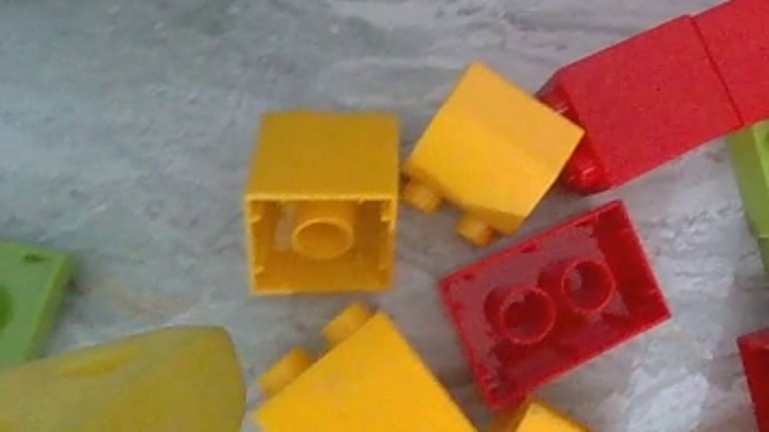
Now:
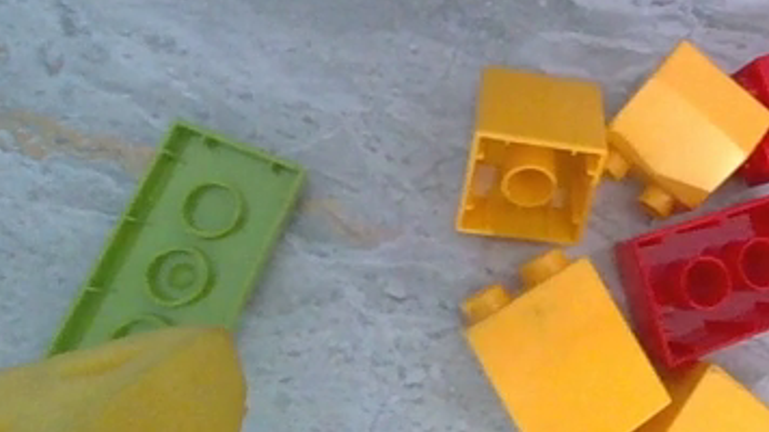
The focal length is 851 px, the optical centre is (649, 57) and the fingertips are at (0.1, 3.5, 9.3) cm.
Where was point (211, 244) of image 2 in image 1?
out of view
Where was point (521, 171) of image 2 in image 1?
[309, 226]
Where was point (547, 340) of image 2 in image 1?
[346, 406]
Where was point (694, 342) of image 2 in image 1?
[521, 377]
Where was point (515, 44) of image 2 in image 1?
[308, 78]
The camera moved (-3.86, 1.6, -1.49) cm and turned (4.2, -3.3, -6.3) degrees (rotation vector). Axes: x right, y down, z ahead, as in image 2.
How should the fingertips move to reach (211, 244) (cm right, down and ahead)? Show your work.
Same point in image 1: out of view, so can't triangulate
Depth ≈ 19.8 cm
Right of the camera = (x - centre x) · depth / focal length = (211 - 649) · 19.8 / 851 = -10.2 cm
Down from the camera = (y - centre y) · depth / focal length = (244 - 57) · 19.8 / 851 = 4.4 cm
Offset = (right, down, depth) - fingertips = (-10.2, 4.4, 19.8) - (0.1, 3.5, 9.3) = (-10.3, 0.9, 10.5) cm
Would closing now pinch that exact spot? no
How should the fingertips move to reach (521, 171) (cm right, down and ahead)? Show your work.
Same point in image 1: (309, 226)
Lens distortion: small
Corrected for the turn = (309, 226) rotated by (-4.2, 3.3, 6.3) degrees = (340, 252)
Disparity in x = 340 - 521 = -181 px
Pixels from centre = 340 - 649 = -309 px
Depth = (focal length · move right - pixels from centre · move ahead) / disparity = (851 · (-3.86) - (-309) · (-1.49)) / (-181) = (-3284.86 - 460.41) / (-181) = -3745.27 / (-181) = 20.7 cm
Right of the camera = (x - centre x) · depth / focal length = (521 - 649) · 20.7 / 851 = -3.1 cm
Down from the camera = (y - centre y) · depth / focal length = (171 - 57) · 20.7 / 851 = 2.8 cm
Offset = (right, down, depth) - fingertips = (-3.1, 2.8, 20.7) - (0.1, 3.5, 9.3) = (-3.2, -0.7, 11.4) cm
Would closing now pinch that exact spot? no
